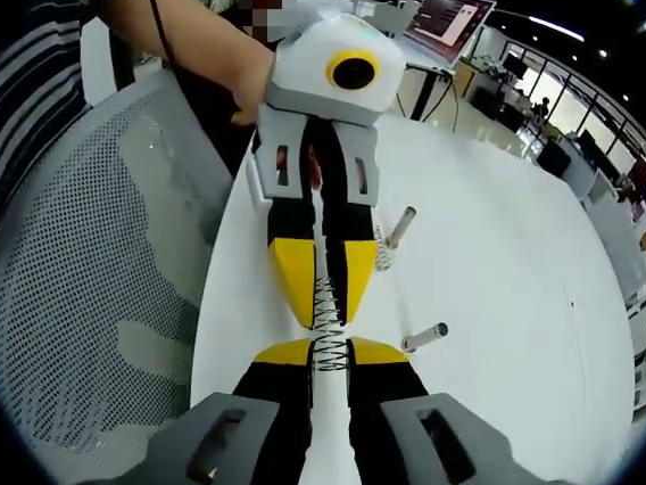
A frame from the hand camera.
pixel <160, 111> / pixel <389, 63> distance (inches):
8.4
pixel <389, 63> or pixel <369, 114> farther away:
pixel <369, 114>
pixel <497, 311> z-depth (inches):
9.3
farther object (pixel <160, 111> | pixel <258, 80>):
pixel <160, 111>
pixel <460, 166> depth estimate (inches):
16.6
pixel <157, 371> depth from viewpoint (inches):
6.4
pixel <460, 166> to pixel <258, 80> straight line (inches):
16.9
